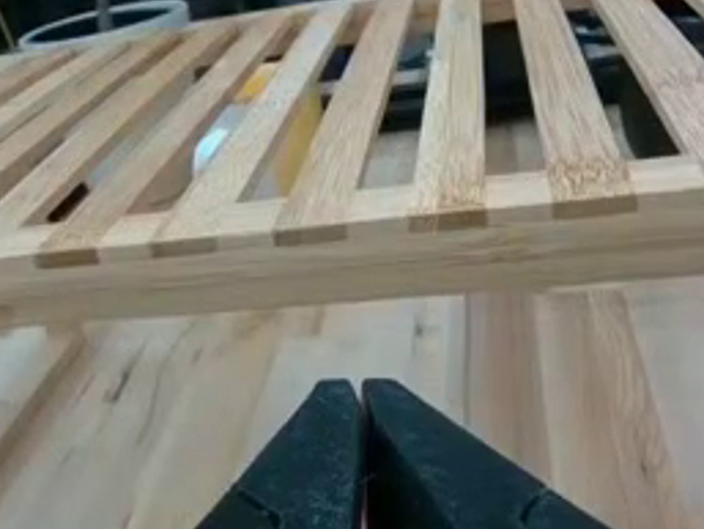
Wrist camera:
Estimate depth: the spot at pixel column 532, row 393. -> Roughly 426 mm
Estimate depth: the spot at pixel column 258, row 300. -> Roughly 193 mm
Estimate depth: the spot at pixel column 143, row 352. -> Roughly 517 mm
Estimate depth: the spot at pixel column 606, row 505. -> Roughly 352 mm
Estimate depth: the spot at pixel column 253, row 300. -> Roughly 193 mm
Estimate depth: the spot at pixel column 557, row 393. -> Roughly 422 mm
